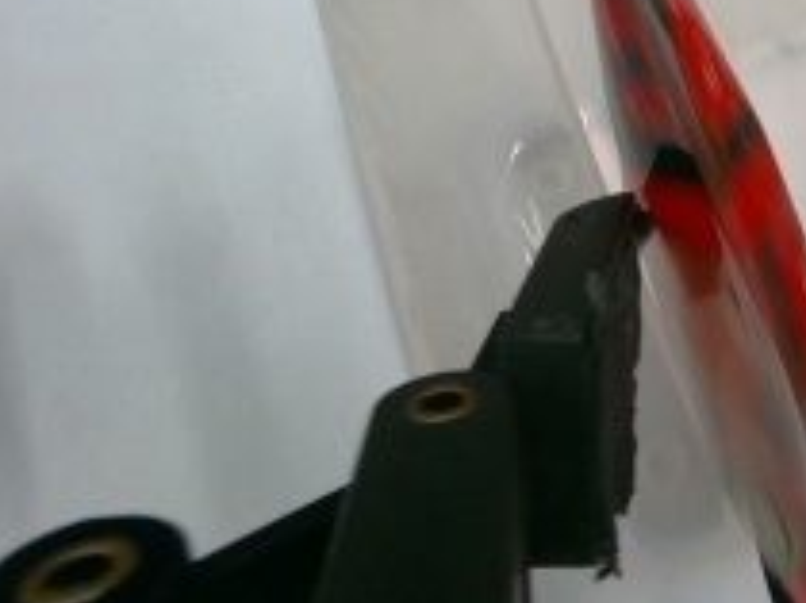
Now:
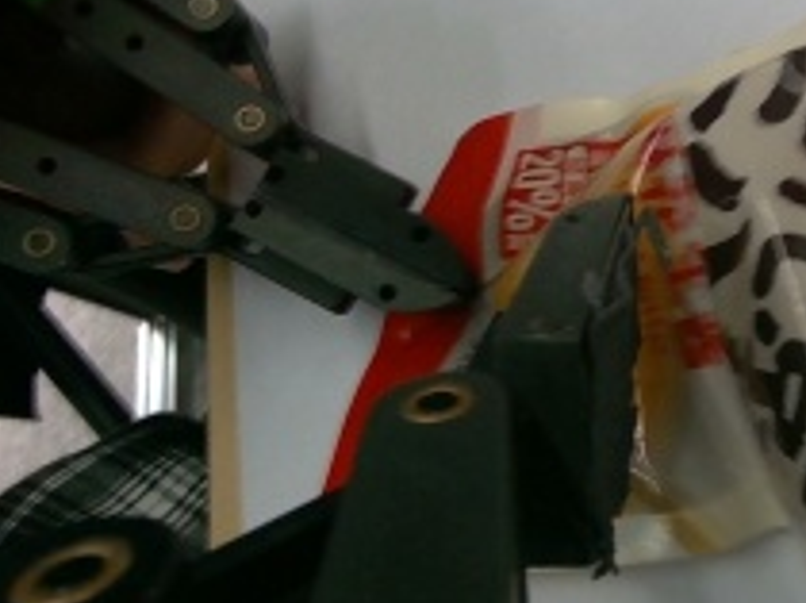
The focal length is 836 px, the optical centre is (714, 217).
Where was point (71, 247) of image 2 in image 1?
out of view
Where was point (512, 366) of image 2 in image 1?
on the gripper
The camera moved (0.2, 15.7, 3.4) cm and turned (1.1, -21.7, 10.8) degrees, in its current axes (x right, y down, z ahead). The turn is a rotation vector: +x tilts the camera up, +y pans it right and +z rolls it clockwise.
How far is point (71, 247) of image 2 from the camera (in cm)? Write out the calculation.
In image 1: out of view, so can't triangulate
Depth ≈ 14.4 cm
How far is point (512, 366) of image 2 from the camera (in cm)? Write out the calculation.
In image 1: it moves with the camera, so can't triangulate
Depth ≈ 7.5 cm
